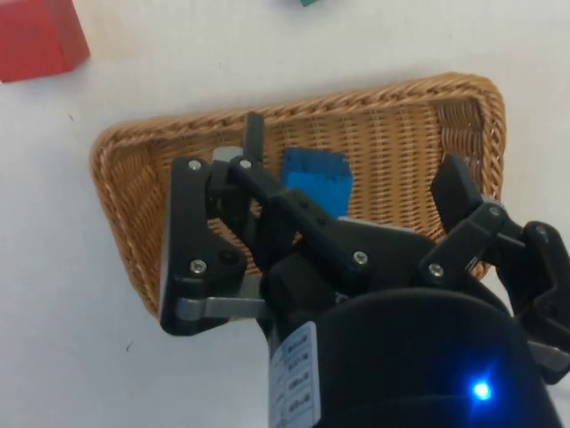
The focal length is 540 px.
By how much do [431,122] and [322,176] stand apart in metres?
0.113

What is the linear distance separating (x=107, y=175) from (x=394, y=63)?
0.771 feet

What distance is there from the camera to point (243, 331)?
56.0 centimetres

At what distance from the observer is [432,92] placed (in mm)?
377

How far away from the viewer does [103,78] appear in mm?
420

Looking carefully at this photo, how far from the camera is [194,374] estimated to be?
1.924 feet

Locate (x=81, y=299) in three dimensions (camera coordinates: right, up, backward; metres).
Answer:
(-0.198, -0.073, -0.526)

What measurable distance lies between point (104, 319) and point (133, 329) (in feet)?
0.097

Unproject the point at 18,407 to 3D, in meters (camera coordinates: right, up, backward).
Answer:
(-0.294, -0.200, -0.597)

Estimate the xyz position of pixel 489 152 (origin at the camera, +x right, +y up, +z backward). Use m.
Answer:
(0.150, 0.052, -0.405)

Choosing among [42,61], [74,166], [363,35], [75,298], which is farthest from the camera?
[75,298]

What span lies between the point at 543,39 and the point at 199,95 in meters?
0.272

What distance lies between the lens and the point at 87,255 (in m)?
0.501

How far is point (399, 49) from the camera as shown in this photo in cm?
42.1

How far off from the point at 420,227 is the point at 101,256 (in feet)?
0.968

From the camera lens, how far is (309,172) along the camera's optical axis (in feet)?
1.311

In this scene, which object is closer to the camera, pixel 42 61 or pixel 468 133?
pixel 42 61

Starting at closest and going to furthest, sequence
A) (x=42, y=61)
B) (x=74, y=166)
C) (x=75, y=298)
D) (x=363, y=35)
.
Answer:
1. (x=42, y=61)
2. (x=363, y=35)
3. (x=74, y=166)
4. (x=75, y=298)

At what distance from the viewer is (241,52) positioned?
0.415m

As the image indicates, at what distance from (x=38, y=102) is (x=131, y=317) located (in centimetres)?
22.4

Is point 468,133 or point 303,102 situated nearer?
point 303,102

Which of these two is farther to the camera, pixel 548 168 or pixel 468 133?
pixel 548 168

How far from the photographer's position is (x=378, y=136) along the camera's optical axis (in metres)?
0.446
